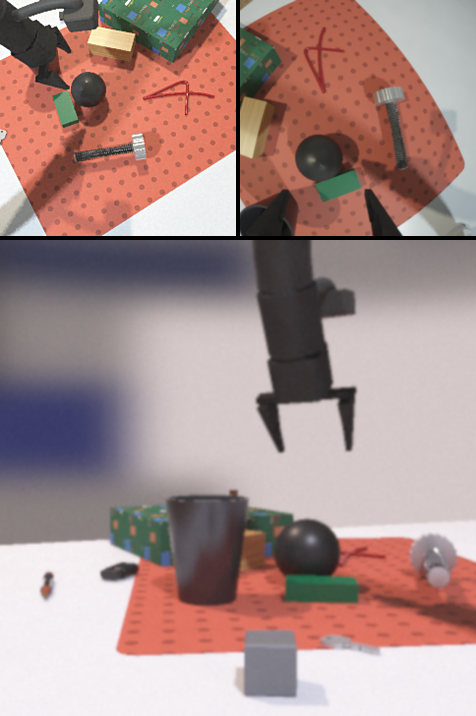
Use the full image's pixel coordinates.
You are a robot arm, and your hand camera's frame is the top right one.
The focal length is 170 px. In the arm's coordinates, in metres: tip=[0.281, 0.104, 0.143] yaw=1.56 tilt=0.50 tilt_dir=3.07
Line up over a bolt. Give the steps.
Bolt: pixel (393, 117)
Spot straight below the gripper: (327, 174)
Error right in the image ≈ 0.099 m
Error up in the image ≈ 0.075 m
Image right, in the arm's axes = (cos(yaw), sin(yaw)) = (cos(1.56), sin(1.56)) = (0.011, 1.000)
Image up, in the arm's axes = (-sin(yaw), cos(yaw)) = (-1.000, 0.011)
Move = error right × image right + error up × image up = 0.099 × (0.011, 1.000) + 0.075 × (-1.000, 0.011) = (-0.074, 0.100) m
Goal = tip + move = (0.281, 0.104) + (-0.074, 0.100) = (0.207, 0.204) m
Distance to move = √((-0.074)² + 0.100²) = 0.124 m
Lined up to begin with (within 0.02 m)? 0.124 ≥ 0.02, so no
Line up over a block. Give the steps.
Block: pixel (338, 185)
Spot straight below the gripper: (327, 174)
Error right in the image ≈ 0.014 m
Error up in the image ≈ -0.024 m
Image right, in the arm's axes = (cos(yaw), sin(yaw)) = (cos(1.56), sin(1.56)) = (0.011, 1.000)
Image up, in the arm's axes = (-sin(yaw), cos(yaw)) = (-1.000, 0.011)
Move = error right × image right + error up × image up = 0.014 × (0.011, 1.000) + (-0.024) × (-1.000, 0.011) = (0.024, 0.014) m
Goal = tip + move = (0.281, 0.104) + (0.024, 0.014) = (0.305, 0.118) m
Distance to move = √(0.024² + 0.014²) = 0.028 m
Lined up to begin with (within 0.02 m)? 0.028 ≥ 0.02, so no
